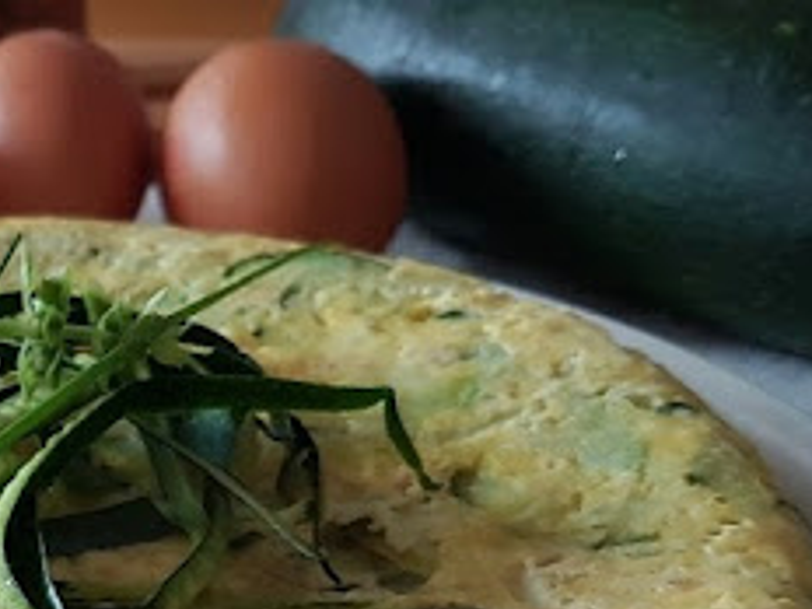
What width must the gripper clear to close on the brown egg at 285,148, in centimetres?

4.9 cm

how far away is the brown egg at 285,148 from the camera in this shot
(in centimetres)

63.4 cm

